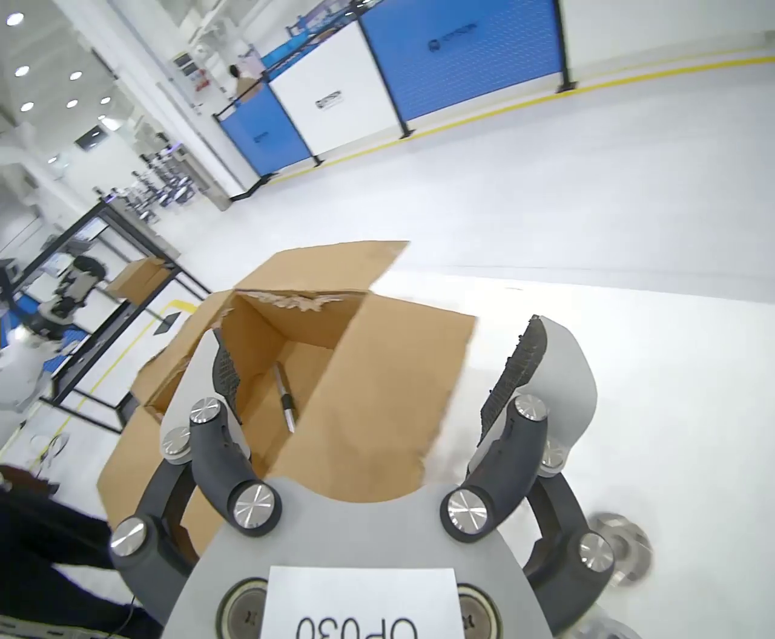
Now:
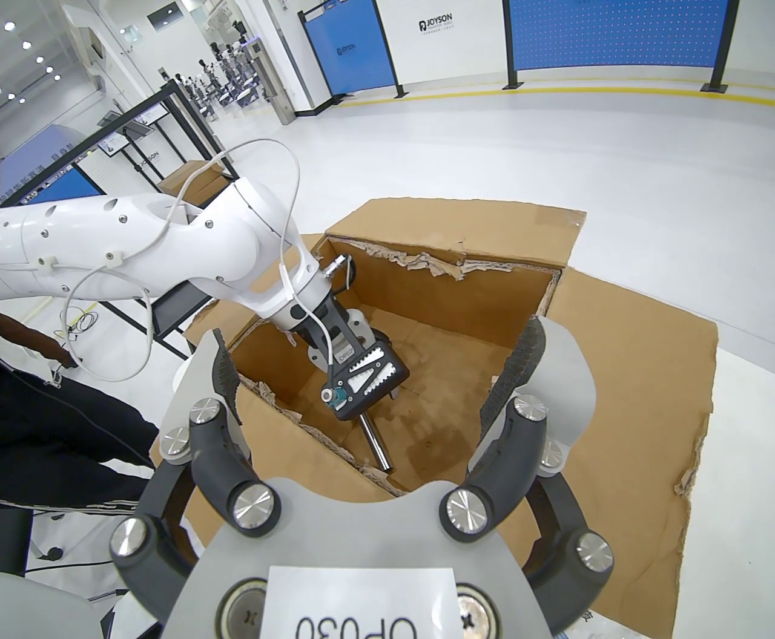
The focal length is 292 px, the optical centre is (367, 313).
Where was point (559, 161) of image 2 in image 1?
[459, 183]
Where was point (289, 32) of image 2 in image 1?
[208, 133]
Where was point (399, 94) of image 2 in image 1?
[317, 163]
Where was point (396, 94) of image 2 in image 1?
[315, 164]
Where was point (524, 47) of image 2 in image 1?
[407, 101]
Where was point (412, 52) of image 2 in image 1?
[317, 127]
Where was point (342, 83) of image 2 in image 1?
[266, 165]
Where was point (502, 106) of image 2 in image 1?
[403, 153]
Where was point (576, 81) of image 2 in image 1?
[459, 116]
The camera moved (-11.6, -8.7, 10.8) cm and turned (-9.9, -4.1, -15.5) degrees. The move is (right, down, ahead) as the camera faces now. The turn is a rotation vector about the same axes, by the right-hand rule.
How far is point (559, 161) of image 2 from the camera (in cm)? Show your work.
Match in image 1: (459, 183)
Lens distortion: too large to triangulate
Depth by eye: about 154.7 cm
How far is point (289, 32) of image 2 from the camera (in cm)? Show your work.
Match in image 1: (208, 133)
Lens distortion: too large to triangulate
Depth by eye: about 325.8 cm
